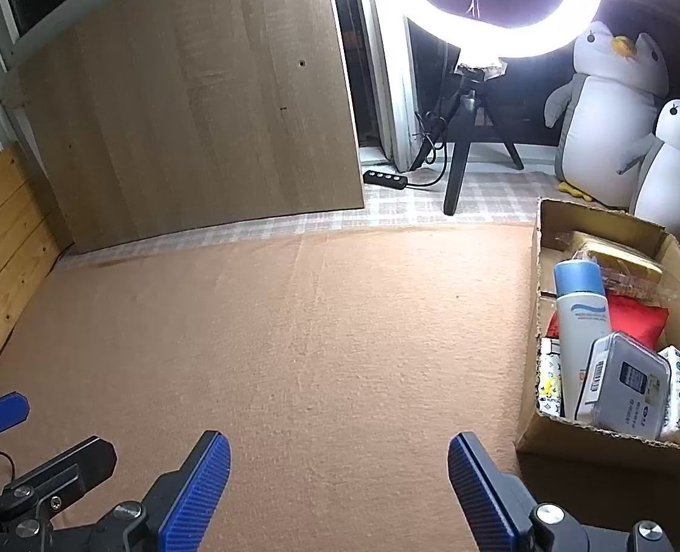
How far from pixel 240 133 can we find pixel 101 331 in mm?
309

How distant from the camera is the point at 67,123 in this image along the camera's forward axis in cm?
45.3

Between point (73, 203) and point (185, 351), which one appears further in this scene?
point (73, 203)

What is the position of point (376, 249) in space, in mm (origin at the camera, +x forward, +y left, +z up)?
(422, -41, 30)

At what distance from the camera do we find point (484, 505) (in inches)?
2.85

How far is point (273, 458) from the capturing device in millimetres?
256

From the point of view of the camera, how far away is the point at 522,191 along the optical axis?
0.482 m

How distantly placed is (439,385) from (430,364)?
0.021 m

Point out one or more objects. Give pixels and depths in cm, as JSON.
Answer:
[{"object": "red pouch", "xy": [637, 319], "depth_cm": 23.7}, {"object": "gold packet", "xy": [621, 264], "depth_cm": 25.1}, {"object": "white tin", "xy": [625, 385], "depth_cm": 18.1}, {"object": "wooden board", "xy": [202, 94], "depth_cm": 43.2}, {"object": "blue cap", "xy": [578, 278], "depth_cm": 24.1}, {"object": "brown cloth", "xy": [336, 343], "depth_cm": 33.1}]

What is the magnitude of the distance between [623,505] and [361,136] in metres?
0.580

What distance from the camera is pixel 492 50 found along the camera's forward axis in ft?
1.141

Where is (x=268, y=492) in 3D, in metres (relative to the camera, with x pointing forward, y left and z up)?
(0.236, 0.052, -0.156)

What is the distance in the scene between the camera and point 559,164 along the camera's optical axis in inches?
18.39

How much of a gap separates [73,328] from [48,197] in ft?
1.099

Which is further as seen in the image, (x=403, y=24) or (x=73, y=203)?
(x=73, y=203)

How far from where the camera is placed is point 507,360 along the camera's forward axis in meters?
0.290

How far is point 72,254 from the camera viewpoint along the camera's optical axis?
0.604 m

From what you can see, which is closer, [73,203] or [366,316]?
[366,316]
